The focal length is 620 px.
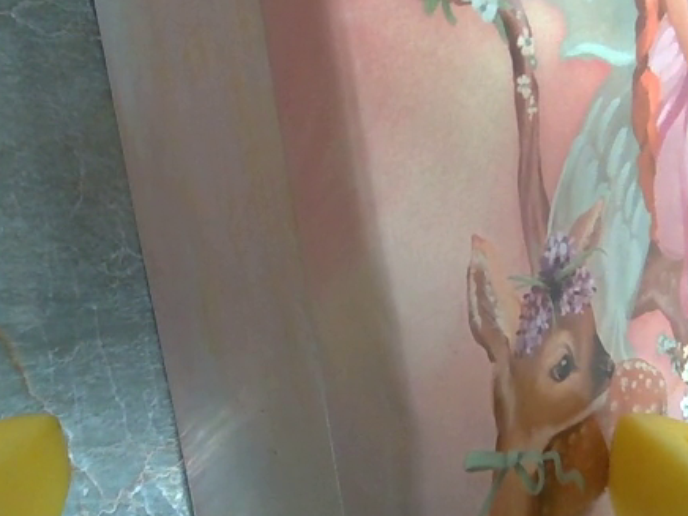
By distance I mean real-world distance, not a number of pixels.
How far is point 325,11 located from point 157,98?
0.174ft

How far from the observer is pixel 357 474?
0.076 metres

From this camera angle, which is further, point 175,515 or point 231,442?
point 175,515

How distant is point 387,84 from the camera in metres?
0.065

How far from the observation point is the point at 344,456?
77 millimetres

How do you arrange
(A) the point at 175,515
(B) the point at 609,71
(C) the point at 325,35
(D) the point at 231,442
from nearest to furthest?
(C) the point at 325,35
(B) the point at 609,71
(D) the point at 231,442
(A) the point at 175,515

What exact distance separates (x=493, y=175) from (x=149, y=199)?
0.074 metres

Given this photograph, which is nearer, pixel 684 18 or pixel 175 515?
pixel 684 18

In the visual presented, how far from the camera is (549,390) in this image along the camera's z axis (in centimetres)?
8.3

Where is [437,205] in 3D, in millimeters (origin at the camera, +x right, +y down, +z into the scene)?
(10, -6, 70)

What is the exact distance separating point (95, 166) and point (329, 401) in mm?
81

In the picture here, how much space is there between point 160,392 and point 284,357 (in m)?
0.069

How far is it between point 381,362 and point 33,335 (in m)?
0.086

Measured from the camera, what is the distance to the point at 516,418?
79mm

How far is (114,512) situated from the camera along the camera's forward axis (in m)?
0.138

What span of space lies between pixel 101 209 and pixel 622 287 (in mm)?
100

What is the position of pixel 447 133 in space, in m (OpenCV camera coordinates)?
(0.012, -0.014, 0.070)

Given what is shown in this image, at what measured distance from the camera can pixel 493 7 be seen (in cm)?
7.2

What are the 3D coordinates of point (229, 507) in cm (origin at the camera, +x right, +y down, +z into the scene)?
(-2.2, 4.8, 12.1)

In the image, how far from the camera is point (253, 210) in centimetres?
8.3

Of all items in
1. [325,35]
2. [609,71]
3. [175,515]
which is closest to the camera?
[325,35]

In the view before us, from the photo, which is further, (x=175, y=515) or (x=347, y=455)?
(x=175, y=515)

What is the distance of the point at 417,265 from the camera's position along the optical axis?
6.9 centimetres
